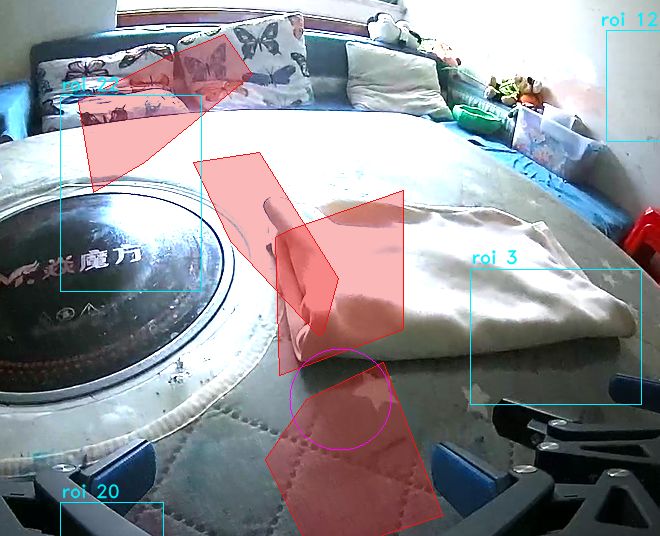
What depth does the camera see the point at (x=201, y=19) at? 202.7 cm.
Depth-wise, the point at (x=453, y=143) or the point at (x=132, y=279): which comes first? The point at (x=132, y=279).
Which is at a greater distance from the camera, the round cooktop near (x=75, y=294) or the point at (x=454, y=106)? The point at (x=454, y=106).
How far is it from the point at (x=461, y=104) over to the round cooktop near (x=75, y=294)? 258.6 cm.
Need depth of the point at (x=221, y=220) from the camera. 33.3 cm.
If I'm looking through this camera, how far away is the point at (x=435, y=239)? 30.7 cm.
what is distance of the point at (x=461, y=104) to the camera 240.6 cm.
